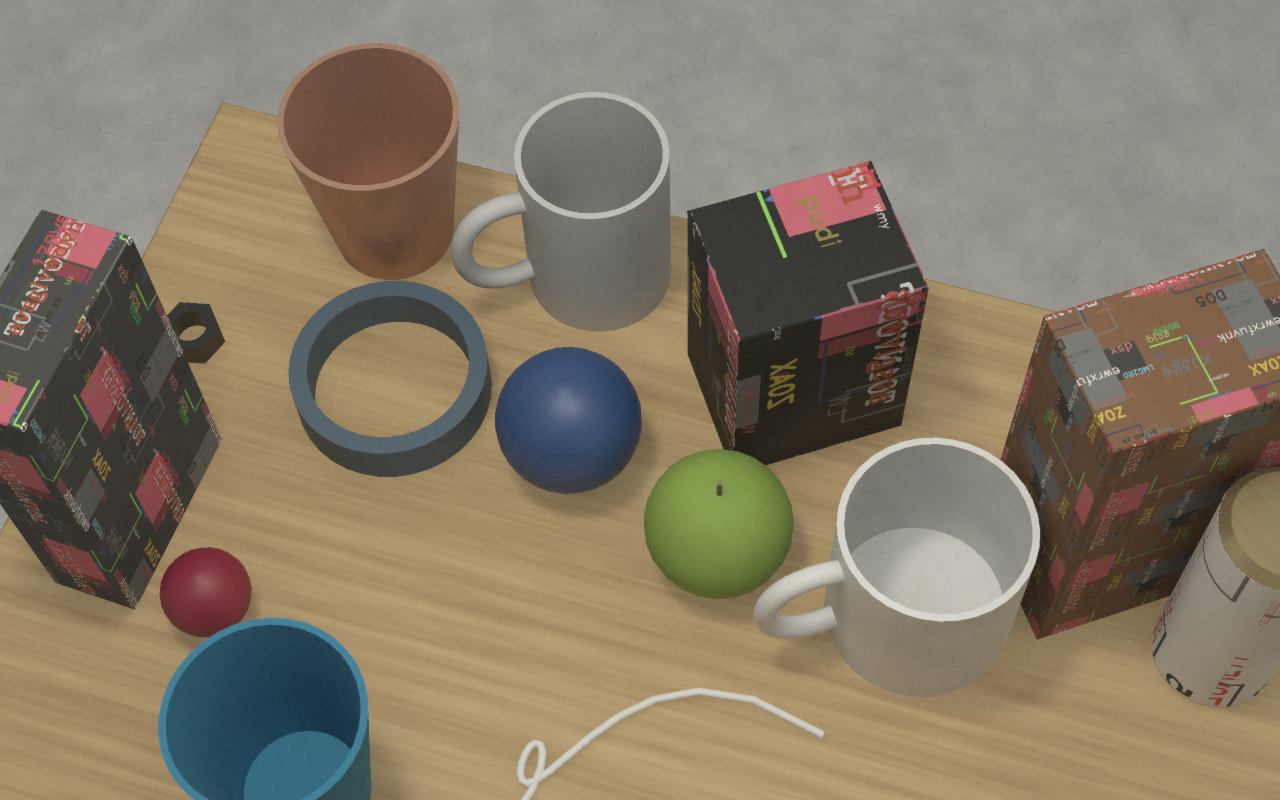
Which has the lower depth value, the box seen at (1143,432) or the mug seen at (922,558)?
a: the mug b: the box
b

How far are the can seen at (1227,601) and the mug seen at (922,558) from each other?
a: 15.7 cm b: 70.0 cm c: 33.1 cm d: 147.9 cm
a

How far does the spot at (682,203) lie from the point of view of this shot?
a: 337.1 cm b: 610.1 cm c: 186.2 cm
c

How far off is the nut seen at (197,317) from whoever took this picture?
a: 196.2 cm b: 95.9 cm
b

How far back from the lens is the spot at (876,611)?
a: 144.0 cm b: 45.1 cm c: 80.5 cm
c

